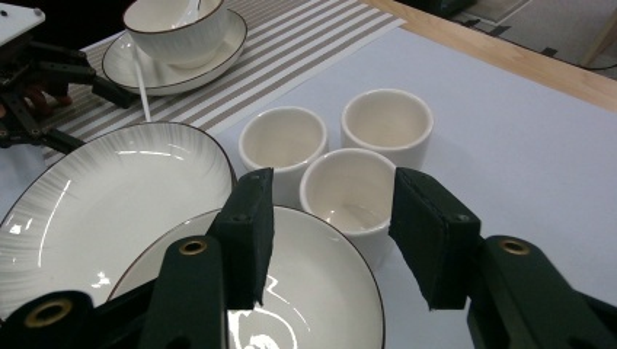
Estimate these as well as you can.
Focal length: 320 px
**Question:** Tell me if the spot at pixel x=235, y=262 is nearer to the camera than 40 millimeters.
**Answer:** No

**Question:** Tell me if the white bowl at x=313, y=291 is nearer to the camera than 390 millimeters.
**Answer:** Yes

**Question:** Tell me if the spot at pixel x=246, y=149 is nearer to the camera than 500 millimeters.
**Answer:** Yes

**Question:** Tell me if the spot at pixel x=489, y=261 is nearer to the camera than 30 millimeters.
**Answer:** No

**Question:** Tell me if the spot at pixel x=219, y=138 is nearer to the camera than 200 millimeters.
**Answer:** No

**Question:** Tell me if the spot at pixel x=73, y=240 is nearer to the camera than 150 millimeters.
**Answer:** No

